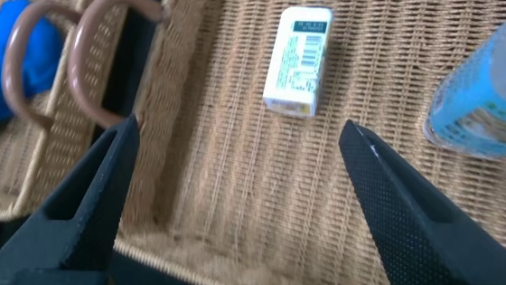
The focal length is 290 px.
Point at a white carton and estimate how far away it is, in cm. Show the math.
Pixel: (296, 63)
Endpoints: (272, 54), (322, 64)
Size in the image = sqrt((322 - 272)^2 + (64 - 54)^2) = 51 px
Real size: about 4.1 cm
Depth = focal length * real size / size in the image = 290 * 4.1 / 51 = 23.3 cm
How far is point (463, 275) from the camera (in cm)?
6.6
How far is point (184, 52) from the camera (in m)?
0.296
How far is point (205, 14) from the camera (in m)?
0.318
